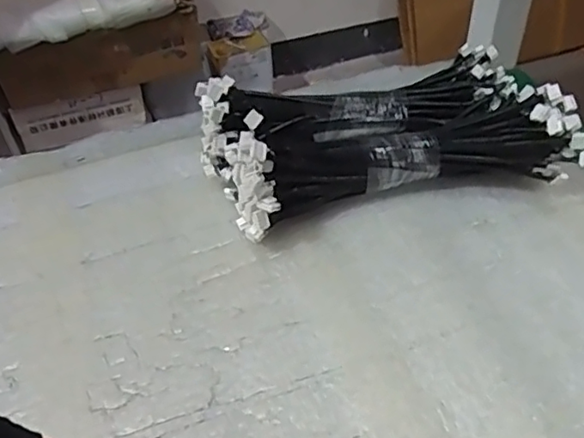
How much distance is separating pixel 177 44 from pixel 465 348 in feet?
4.292

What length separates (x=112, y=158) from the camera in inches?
20.95

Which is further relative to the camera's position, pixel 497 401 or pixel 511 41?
pixel 511 41

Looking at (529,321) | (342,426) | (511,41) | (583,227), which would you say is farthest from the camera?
(511,41)

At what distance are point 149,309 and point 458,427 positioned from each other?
21.4cm

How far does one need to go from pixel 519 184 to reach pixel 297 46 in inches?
64.49

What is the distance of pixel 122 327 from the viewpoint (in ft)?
1.315

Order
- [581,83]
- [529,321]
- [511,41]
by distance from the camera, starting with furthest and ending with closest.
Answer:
1. [581,83]
2. [511,41]
3. [529,321]

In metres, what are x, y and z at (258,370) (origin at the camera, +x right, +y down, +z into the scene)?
(-0.021, 0.095, 0.371)

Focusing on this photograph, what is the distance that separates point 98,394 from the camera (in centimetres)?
36.7

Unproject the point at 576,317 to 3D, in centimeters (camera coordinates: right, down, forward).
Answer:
(18.8, 6.5, 39.2)

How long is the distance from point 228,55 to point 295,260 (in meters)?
1.407

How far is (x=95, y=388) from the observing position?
0.369m

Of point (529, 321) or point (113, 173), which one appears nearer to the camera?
point (529, 321)

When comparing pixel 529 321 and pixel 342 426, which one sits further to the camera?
pixel 529 321

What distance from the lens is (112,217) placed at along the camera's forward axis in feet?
1.565

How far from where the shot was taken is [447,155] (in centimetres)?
45.9

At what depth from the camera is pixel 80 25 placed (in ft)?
4.448

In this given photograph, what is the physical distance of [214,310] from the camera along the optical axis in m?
0.408

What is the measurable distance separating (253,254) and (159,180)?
0.117 meters

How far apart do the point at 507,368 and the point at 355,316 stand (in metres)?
0.099

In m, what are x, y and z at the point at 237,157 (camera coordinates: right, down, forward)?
(-0.040, -0.045, 0.431)

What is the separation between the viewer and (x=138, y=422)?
1.152 feet
